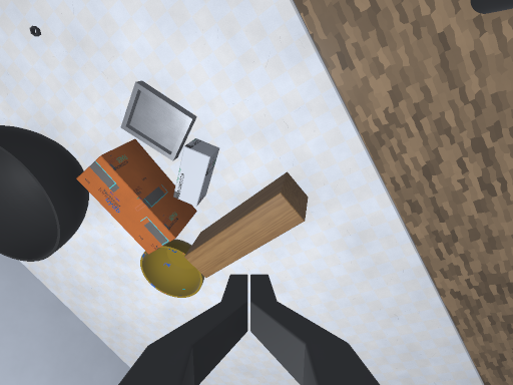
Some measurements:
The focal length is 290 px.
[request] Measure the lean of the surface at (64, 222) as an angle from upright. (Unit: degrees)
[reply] 0°
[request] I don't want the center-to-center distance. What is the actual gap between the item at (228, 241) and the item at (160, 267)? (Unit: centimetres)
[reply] 1.0 cm
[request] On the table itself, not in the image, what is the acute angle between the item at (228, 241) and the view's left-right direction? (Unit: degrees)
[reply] 41°
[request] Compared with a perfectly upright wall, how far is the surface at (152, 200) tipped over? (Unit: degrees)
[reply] 0°
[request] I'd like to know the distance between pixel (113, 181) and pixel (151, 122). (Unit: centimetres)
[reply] 8.5 cm
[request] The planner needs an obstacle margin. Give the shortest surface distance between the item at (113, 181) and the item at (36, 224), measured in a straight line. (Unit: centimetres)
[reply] 1.7 cm
